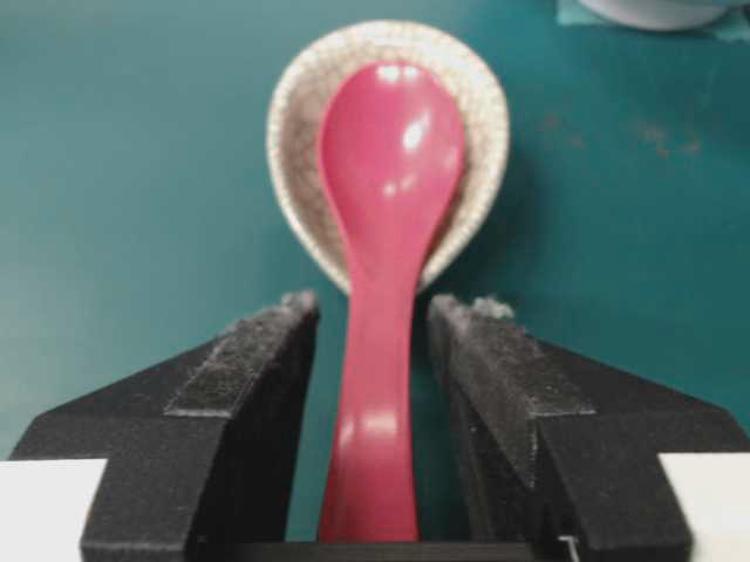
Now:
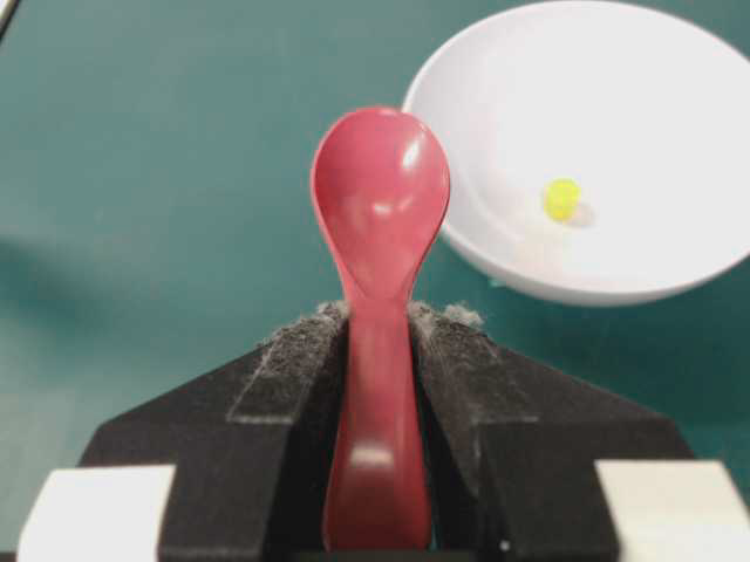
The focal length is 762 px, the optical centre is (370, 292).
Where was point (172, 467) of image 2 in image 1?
on the gripper
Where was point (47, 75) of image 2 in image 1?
out of view
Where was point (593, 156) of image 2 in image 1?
out of view
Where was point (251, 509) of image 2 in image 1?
on the gripper
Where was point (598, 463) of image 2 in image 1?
on the gripper
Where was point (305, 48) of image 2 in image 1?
out of view
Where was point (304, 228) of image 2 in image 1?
out of view
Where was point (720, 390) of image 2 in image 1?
out of view
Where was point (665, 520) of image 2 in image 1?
on the gripper
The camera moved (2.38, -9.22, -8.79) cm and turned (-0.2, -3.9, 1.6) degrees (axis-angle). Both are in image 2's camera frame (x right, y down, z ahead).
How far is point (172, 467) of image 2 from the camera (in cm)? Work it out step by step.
Same point in image 1: it moves with the camera, so can't triangulate
Estimated depth ~ 8.0 cm
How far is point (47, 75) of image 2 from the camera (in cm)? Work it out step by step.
Same point in image 1: out of view, so can't triangulate
Estimated depth ~ 43.4 cm
